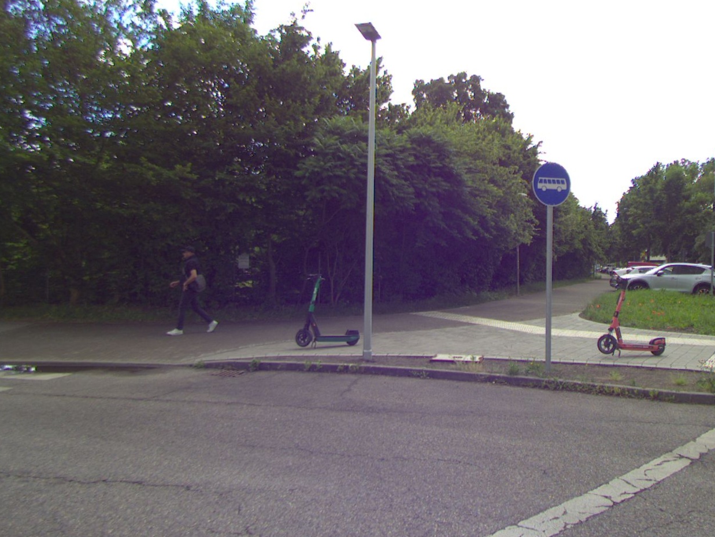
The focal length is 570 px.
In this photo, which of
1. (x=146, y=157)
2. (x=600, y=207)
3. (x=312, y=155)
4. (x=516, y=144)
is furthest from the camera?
(x=600, y=207)

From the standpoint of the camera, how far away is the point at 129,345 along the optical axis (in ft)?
35.8

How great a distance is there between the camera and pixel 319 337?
34.1 feet

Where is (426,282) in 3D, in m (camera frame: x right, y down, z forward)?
(2.34, 0.44, 18.97)

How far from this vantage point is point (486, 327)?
40.1ft

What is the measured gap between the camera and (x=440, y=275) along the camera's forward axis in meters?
18.8

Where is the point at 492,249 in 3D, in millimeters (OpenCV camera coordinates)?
(5308, -732, 21962)

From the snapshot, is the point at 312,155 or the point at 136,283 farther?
the point at 136,283

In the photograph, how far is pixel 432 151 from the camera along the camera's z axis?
15.6 m

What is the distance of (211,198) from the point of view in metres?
14.1

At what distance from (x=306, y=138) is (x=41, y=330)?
6.96 m

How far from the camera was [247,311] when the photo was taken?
15277 millimetres

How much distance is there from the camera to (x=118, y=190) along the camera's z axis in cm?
1517

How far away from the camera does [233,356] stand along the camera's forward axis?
9635 mm

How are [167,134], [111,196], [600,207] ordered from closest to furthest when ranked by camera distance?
1. [111,196]
2. [167,134]
3. [600,207]

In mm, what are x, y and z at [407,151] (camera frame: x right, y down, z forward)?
(1328, -2942, 14980)

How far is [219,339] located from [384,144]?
6305 millimetres

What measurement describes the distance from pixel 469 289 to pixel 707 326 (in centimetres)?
938

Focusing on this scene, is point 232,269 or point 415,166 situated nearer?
point 415,166

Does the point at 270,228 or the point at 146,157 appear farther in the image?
the point at 270,228

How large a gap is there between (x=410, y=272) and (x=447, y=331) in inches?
249

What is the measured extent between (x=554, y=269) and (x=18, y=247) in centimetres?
3640

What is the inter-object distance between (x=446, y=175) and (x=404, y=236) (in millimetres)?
2263
